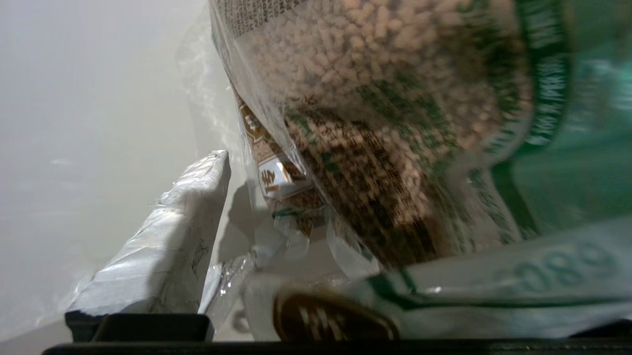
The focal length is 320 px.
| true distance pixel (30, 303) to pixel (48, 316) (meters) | 0.025 |
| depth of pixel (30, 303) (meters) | 0.388 |
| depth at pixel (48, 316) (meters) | 0.394 |
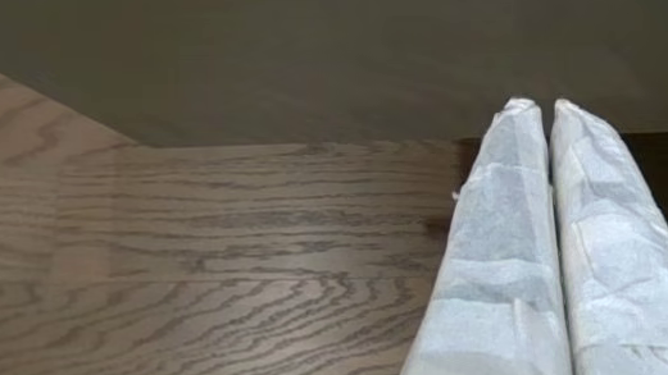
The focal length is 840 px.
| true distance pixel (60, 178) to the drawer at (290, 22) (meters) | 0.717 |
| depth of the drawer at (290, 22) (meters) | 0.323 |
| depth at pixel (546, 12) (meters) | 0.301 |
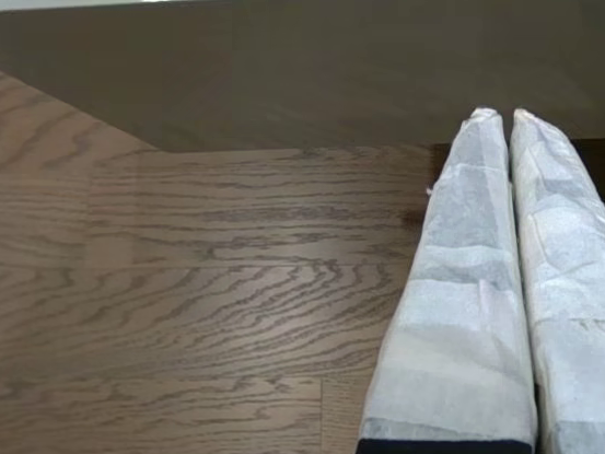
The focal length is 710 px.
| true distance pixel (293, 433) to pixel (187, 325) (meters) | 0.184 |
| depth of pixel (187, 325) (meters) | 0.921 |
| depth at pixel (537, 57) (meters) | 0.311 |
